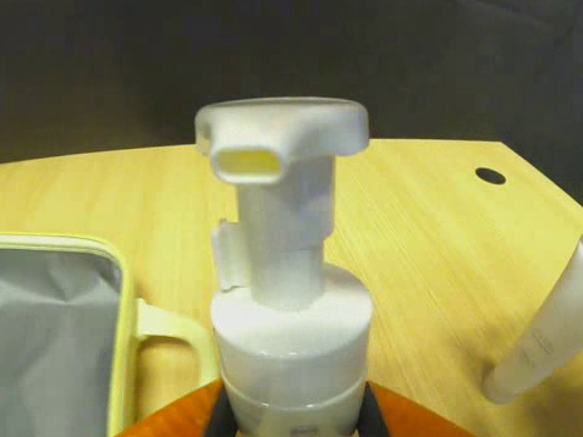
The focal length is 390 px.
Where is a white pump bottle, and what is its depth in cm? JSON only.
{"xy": [291, 302], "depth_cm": 10.3}
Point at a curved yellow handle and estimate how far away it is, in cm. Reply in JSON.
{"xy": [160, 322], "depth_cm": 28.2}
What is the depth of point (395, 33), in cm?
47.6
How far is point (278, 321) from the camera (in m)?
0.103
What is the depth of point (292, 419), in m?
0.109
